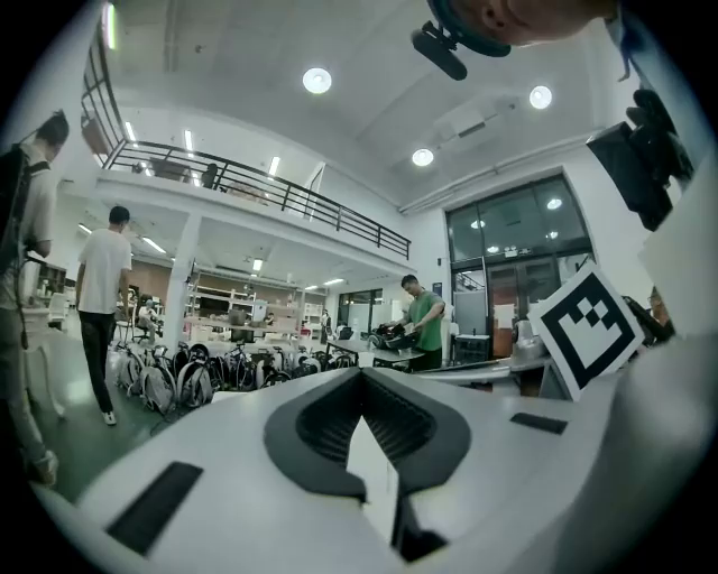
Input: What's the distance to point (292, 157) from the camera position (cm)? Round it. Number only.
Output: 412
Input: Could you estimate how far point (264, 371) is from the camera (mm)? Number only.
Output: 1638
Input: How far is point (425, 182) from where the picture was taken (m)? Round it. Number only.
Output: 4.60
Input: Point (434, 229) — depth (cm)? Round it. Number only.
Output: 449
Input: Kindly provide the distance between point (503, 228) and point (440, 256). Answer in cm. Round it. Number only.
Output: 179
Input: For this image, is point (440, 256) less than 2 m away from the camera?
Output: Nope.
